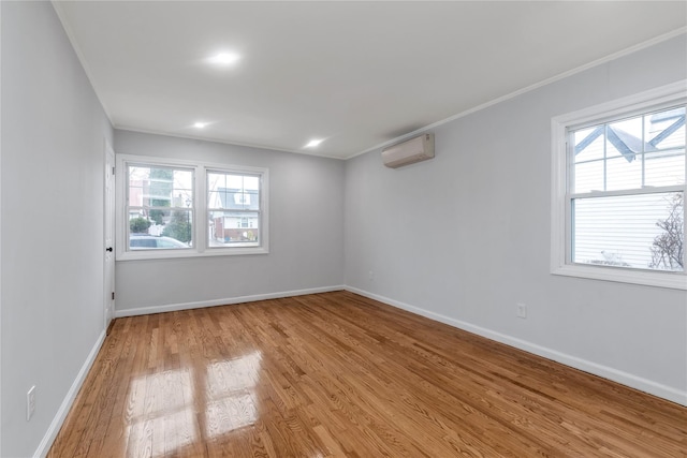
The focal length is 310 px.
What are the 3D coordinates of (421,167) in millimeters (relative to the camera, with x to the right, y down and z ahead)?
(1073, -844, 4281)

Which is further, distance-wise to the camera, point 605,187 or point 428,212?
point 428,212

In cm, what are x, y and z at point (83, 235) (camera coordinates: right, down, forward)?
(-209, 5, 249)

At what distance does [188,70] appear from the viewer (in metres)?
2.66

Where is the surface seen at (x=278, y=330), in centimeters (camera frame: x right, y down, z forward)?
(-76, 120, 365)

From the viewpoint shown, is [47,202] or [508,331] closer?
[47,202]

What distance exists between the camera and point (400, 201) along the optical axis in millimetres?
4656

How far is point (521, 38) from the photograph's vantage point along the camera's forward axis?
224cm

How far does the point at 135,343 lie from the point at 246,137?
120 inches

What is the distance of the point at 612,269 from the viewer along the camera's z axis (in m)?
2.53

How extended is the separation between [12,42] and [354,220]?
4.72m

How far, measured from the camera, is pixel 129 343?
10.6 feet

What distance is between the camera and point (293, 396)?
224cm

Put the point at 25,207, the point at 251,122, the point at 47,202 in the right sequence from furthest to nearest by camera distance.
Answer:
1. the point at 251,122
2. the point at 47,202
3. the point at 25,207

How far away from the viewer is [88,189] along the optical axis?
2.64m

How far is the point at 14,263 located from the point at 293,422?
1.66 meters

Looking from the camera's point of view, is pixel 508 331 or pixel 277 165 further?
pixel 277 165

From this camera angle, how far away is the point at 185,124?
409 centimetres

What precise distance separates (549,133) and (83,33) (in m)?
3.82

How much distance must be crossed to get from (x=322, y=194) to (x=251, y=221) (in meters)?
1.37

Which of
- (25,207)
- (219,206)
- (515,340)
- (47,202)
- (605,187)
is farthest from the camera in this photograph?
(219,206)

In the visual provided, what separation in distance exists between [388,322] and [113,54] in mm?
3828

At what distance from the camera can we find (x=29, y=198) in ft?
4.97
